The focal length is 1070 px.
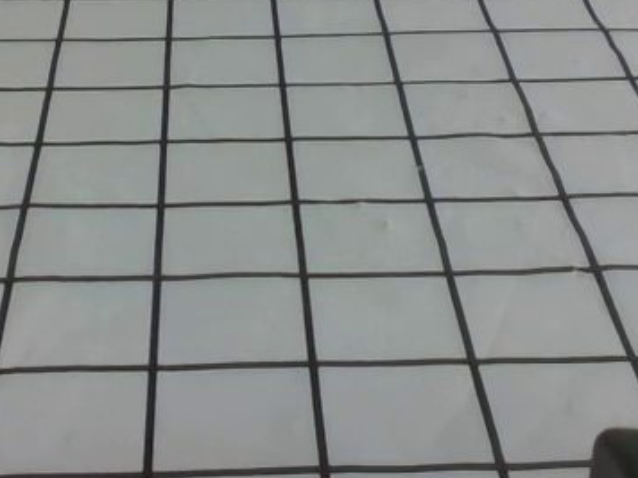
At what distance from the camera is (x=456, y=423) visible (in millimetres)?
316

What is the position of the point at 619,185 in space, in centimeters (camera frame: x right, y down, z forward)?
(11.1, -2.0, 40.7)

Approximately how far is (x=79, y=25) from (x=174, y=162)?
0.380 ft

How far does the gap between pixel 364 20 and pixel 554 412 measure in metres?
0.239

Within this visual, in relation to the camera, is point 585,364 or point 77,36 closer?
point 585,364

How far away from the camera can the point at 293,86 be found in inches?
17.93

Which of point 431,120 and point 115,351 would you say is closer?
point 115,351

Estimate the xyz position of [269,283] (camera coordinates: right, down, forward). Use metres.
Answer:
(-0.016, 0.015, 0.359)

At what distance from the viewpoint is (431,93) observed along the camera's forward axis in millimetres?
453

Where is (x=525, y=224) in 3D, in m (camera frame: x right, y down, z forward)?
(0.073, -0.005, 0.388)

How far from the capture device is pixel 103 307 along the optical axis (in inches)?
13.67

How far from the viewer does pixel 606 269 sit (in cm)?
37.1

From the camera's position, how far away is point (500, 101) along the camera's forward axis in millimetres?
449

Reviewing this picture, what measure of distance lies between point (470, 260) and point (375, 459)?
9.3cm

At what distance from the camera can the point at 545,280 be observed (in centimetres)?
36.5

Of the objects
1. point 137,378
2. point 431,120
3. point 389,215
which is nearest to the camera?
point 137,378

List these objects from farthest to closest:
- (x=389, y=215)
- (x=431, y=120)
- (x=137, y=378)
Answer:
(x=431, y=120) > (x=389, y=215) > (x=137, y=378)

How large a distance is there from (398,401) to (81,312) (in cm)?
10.6

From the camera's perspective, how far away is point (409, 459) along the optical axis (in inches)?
12.04

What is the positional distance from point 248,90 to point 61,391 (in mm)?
178

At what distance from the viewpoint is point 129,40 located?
0.479 meters

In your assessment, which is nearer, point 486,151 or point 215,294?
point 215,294

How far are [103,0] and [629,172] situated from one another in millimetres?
255
